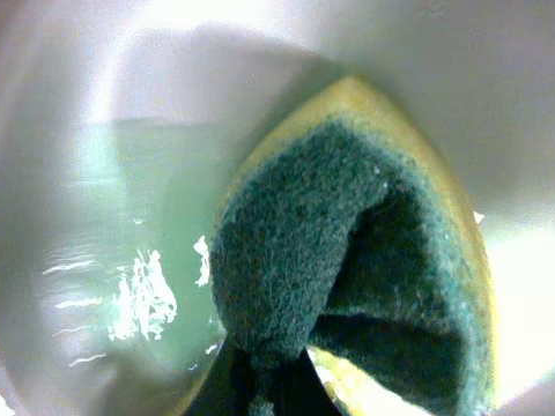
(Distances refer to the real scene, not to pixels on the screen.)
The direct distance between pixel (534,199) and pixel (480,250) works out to 1.8 cm.
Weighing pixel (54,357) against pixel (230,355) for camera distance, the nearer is pixel (230,355).
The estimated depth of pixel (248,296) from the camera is 8.2 cm.
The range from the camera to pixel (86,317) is 10.1 cm.
